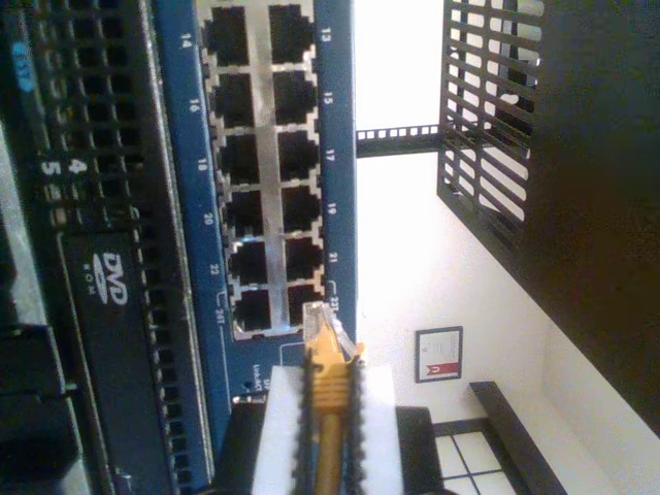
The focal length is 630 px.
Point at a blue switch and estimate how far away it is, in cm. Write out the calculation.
Position in the image: (340, 155)
Edges: (185, 229), (355, 223)
Span in the image = √((355 − 185)² + (229 − 223)²) = 170 px
Real span ≈ 4.3 cm
Depth = focal length × real span ÷ span in the image = 630 × 4.3 ÷ 170 = 15.9 cm
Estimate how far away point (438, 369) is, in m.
2.95
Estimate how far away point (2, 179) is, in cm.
13.4
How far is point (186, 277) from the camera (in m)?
0.16
